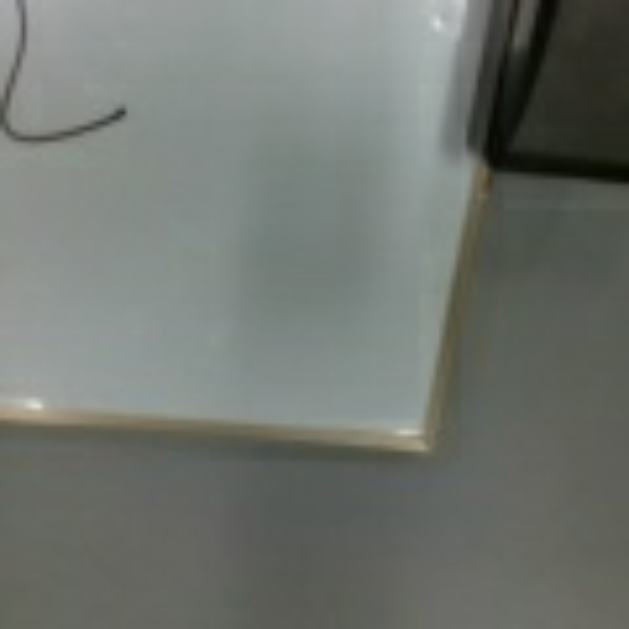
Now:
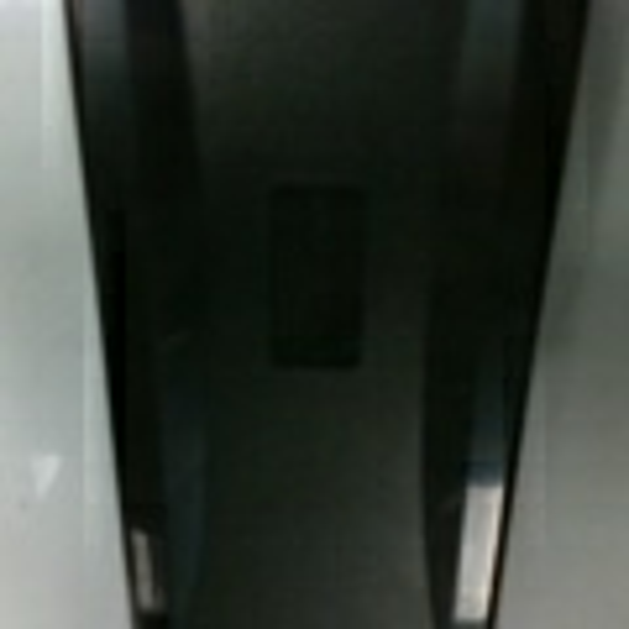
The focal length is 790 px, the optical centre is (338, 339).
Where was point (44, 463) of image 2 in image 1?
[402, 95]
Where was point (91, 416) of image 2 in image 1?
[434, 66]
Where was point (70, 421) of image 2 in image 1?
[422, 68]
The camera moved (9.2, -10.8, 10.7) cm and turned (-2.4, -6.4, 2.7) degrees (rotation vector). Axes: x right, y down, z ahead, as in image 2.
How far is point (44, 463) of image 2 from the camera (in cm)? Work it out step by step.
Same point in image 1: (402, 95)
Lens distortion: small
Without the rotation = (402, 95) rotated by (2.4, 6.4, -2.7) degrees = (481, 49)
Disparity in x = 481 - 44 = 437 px
Pixels from centre = 481 - 338 = 143 px
Depth = (focal length * move right - pixels from centre * move ahead) / disparity = (790 * 9.2 - 143 * 10.7) / 437 = (7268 - 1530.1) / 437 = 5737.9 / 437 = 13.1 cm
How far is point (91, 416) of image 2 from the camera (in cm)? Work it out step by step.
Same point in image 1: (434, 66)
Lens distortion: small
Without the rotation = (434, 66) rotated by (2.4, 6.4, -2.7) degrees = (513, 16)
Disparity in x = 513 - 91 = 422 px
Pixels from centre = 513 - 338 = 175 px
Depth = (focal length * move right - pixels from centre * move ahead) / disparity = (790 * 9.2 - 175 * 10.7) / 422 = (7268 - 1872.5) / 422 = 5395.5 / 422 = 12.8 cm
